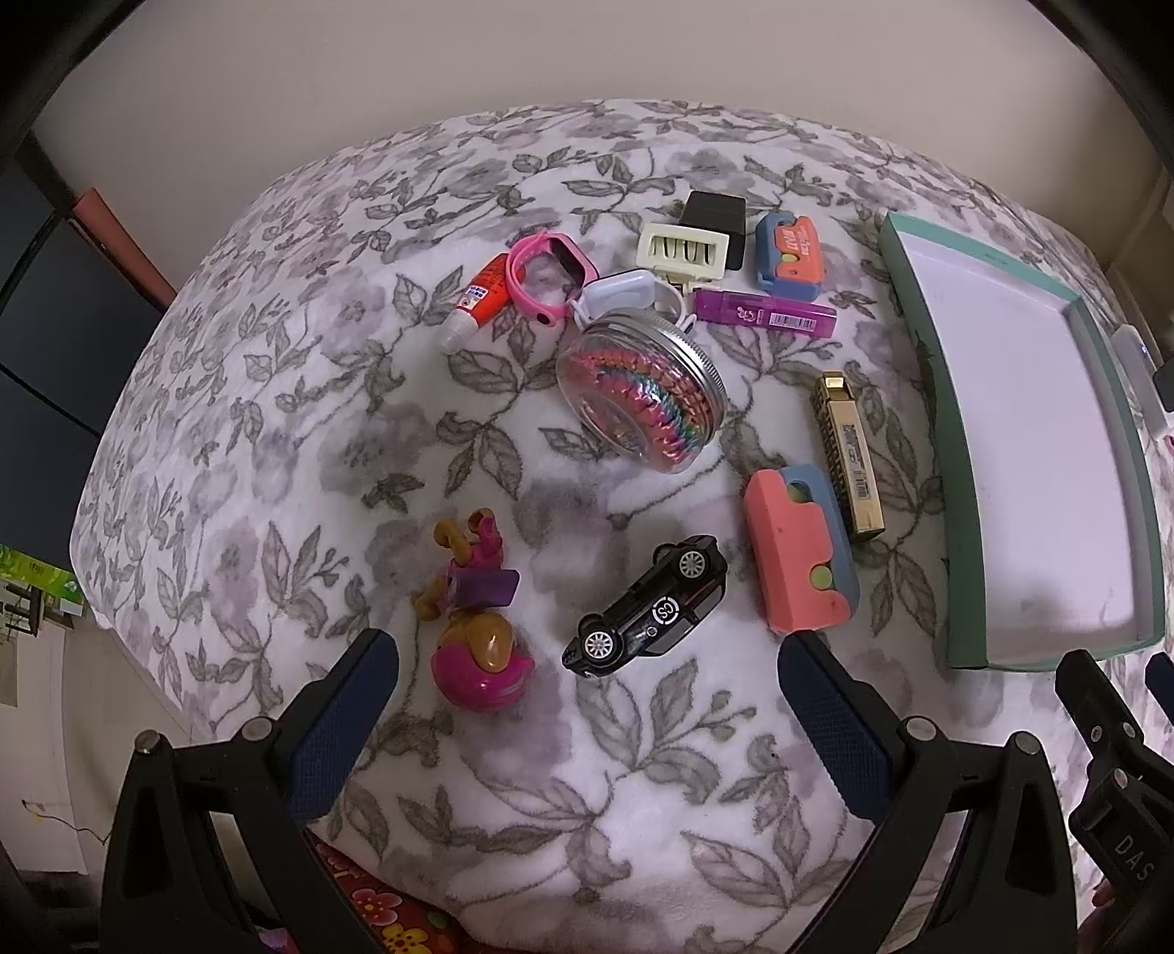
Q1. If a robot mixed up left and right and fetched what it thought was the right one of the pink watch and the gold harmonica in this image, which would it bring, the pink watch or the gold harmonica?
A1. The pink watch

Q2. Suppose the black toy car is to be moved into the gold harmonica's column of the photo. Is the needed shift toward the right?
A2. Yes

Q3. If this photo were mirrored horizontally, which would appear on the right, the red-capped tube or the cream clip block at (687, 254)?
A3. The red-capped tube

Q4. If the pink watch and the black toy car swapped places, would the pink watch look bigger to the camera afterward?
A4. Yes

